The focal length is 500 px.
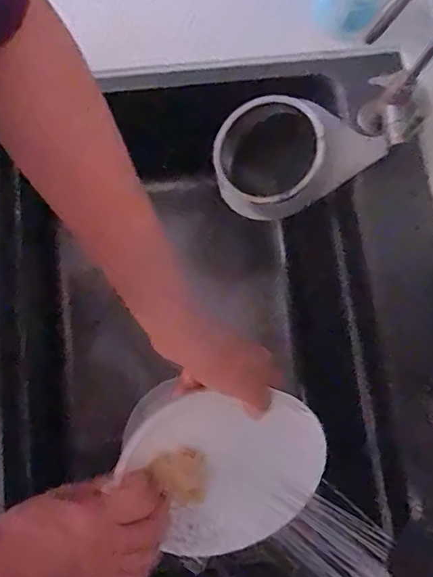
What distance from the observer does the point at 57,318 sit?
62.0 centimetres

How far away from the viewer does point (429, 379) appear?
0.487 metres

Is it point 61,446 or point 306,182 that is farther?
point 61,446

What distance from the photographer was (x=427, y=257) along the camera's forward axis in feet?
1.728

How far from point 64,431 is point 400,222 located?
1.491ft

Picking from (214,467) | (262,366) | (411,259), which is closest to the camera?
(262,366)

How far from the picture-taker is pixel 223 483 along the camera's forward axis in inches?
16.52

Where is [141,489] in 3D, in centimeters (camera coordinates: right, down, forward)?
(-6.2, 16.2, 38.2)

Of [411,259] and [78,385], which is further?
[78,385]

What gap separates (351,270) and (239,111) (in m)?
0.204

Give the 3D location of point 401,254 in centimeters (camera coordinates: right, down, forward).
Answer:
(17.7, -3.1, 52.9)

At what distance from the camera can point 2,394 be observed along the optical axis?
0.444 metres

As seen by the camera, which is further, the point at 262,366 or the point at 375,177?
the point at 375,177

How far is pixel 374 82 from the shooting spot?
54.7cm

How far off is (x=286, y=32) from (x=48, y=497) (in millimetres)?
519

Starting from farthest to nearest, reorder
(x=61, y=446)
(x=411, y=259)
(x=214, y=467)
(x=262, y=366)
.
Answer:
(x=61, y=446) > (x=411, y=259) > (x=214, y=467) > (x=262, y=366)

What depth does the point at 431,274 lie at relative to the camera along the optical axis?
0.522m

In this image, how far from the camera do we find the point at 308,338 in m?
0.700

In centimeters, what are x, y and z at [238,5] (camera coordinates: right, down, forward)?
(1.8, -30.0, 56.4)

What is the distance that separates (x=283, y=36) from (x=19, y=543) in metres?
0.552

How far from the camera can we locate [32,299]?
0.610 metres

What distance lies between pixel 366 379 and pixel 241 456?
0.173 m

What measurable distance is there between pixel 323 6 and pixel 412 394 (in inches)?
15.47
